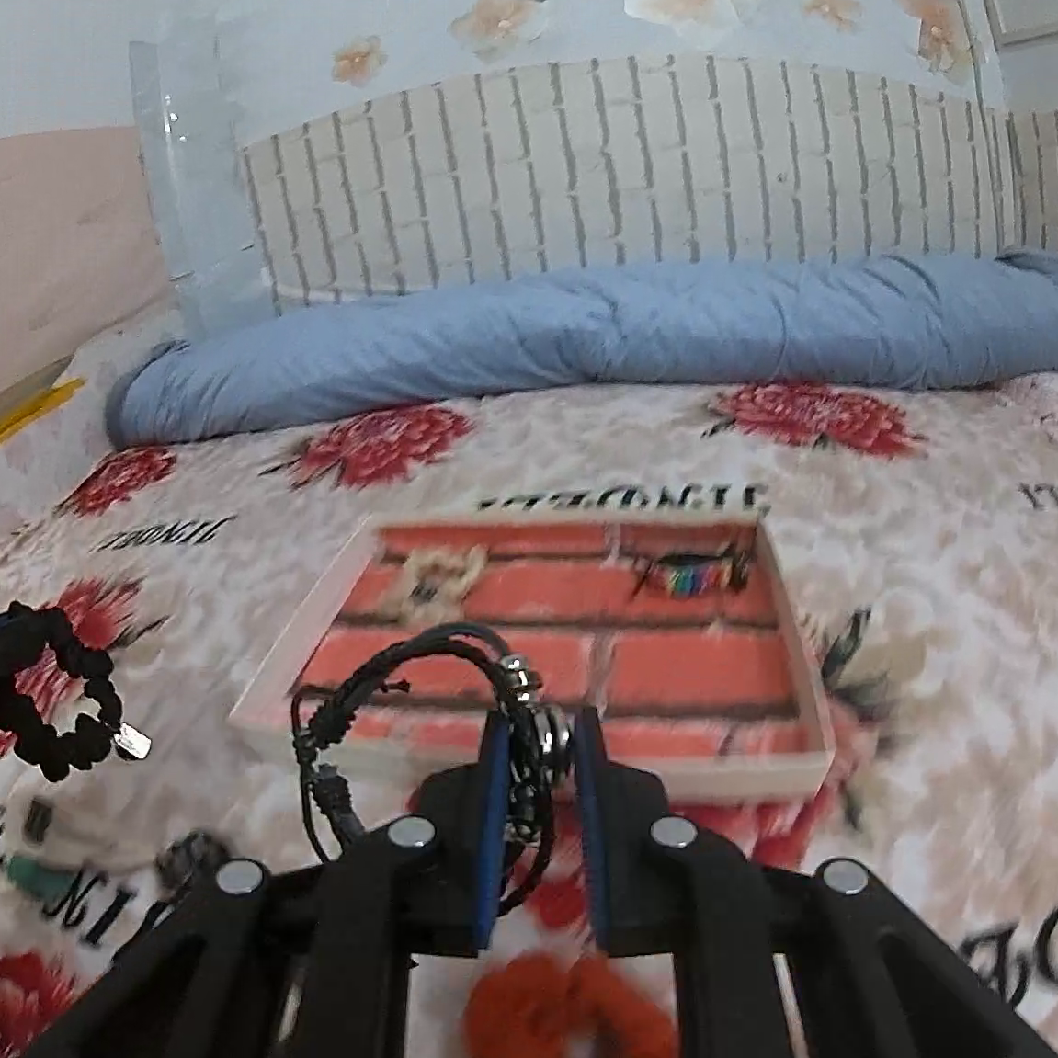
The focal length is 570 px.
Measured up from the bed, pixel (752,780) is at 2 cm.
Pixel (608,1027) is 3 cm above the bed.
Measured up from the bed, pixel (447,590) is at 2 cm.
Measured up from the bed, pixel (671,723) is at 0 cm.
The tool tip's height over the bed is 15 cm.
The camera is 25 cm above the bed.
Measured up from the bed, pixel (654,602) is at 0 cm.
